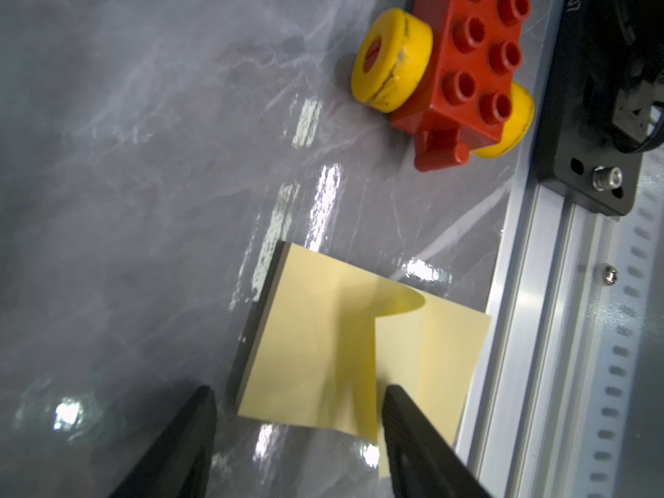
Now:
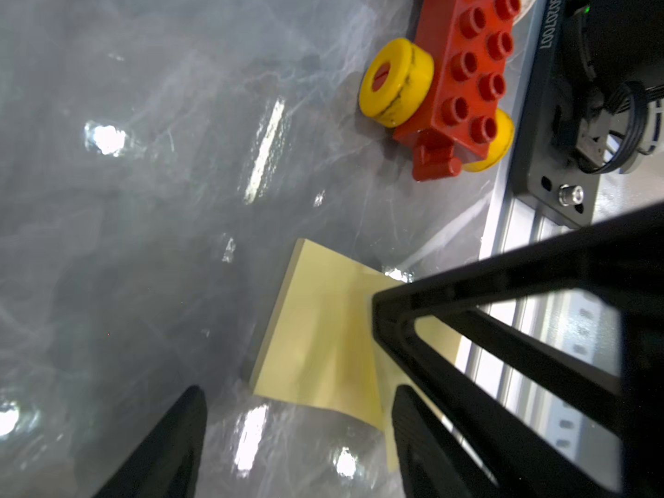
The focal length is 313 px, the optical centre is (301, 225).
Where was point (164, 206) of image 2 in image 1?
[132, 213]
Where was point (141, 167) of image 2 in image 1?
[105, 172]
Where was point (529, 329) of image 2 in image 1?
[560, 331]
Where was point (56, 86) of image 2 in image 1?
[6, 89]
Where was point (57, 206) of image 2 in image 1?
[14, 218]
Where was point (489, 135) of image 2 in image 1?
[501, 114]
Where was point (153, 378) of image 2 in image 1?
[128, 399]
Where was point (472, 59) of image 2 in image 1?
[478, 26]
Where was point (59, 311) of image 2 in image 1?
[22, 331]
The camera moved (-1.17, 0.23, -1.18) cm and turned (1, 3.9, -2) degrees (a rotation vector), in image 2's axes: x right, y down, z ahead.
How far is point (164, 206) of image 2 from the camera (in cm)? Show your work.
Match in image 1: (132, 213)
Lens distortion: small
Without the rotation = (132, 213) rotated by (-1, -3.9, 2) degrees = (104, 212)
Disparity in x = 104 − 164 = -60 px
Pixels from centre = 104 − 301 = -197 px
Depth = (focal length × move right − pixels from centre × move ahead) ÷ disparity = (313 × (-1.17) − (-197) × (-1.18)) ÷ (-60) = (-366.21 − 232.46) ÷ (-60) = -598.67 ÷ (-60) = 10.0 cm
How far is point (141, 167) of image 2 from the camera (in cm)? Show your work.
Match in image 1: (105, 172)
Lens distortion: small
Without the rotation = (105, 172) rotated by (-1, -3.9, 2) degrees = (77, 168)
Disparity in x = 77 − 141 = -64 px
Pixels from centre = 77 − 301 = -224 px
Depth = (focal length × move right − pixels from centre × move ahead) ÷ disparity = (313 × (-1.17) − (-224) × (-1.18)) ÷ (-64) = (-366.21 − 264.32) ÷ (-64) = -630.53 ÷ (-64) = 9.9 cm
